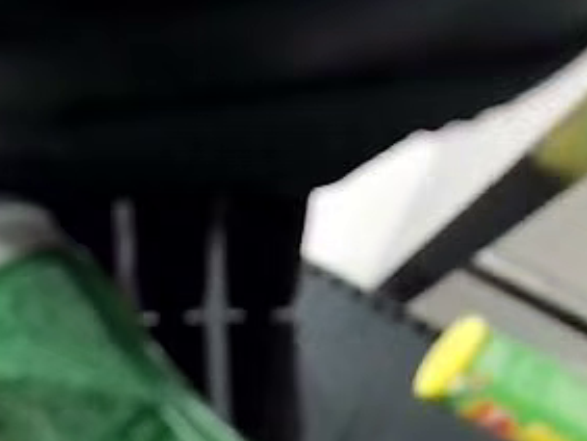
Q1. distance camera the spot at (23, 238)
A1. 9.0 centimeters

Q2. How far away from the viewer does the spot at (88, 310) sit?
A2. 9.0 centimeters

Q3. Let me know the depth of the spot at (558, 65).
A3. 7.0 centimeters

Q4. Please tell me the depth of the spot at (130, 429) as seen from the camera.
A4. 8.3 centimeters

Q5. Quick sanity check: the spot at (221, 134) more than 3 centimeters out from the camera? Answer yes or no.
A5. yes

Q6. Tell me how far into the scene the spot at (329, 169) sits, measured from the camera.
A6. 8.4 centimeters

